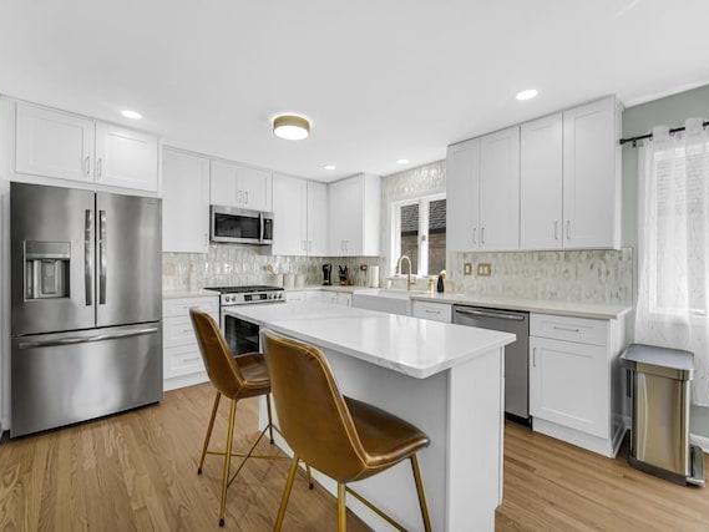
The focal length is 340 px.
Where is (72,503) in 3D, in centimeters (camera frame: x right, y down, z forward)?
(-145, 122, 171)

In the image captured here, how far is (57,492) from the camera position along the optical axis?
5.89ft

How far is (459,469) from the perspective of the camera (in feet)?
4.21

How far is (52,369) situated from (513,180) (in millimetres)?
3893

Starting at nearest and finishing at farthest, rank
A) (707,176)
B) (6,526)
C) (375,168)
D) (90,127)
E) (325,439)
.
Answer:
(325,439) → (6,526) → (707,176) → (90,127) → (375,168)

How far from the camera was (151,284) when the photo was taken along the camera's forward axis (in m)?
2.86

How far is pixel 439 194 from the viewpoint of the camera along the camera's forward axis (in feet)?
13.3

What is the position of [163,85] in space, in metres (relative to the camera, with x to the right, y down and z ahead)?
(-1.29, -1.22, 2.27)

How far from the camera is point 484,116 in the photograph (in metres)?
2.78

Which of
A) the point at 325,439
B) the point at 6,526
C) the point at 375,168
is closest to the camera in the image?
the point at 325,439

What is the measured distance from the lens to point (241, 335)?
11.4 ft

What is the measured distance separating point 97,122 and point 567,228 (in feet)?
12.7

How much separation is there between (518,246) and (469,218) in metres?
0.54

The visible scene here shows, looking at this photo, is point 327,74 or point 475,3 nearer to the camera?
point 475,3

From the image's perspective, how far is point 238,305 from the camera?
3.56 m

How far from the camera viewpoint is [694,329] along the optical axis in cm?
226

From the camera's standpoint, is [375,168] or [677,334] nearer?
[677,334]

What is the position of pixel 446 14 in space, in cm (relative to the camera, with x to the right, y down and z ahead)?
(44, -121, 165)

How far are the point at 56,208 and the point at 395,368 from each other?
2.75m

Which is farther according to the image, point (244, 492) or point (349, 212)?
point (349, 212)

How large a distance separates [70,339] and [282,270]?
2.60 metres

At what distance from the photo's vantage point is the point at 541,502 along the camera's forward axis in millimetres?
1803

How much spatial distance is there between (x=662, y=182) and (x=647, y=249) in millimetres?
469
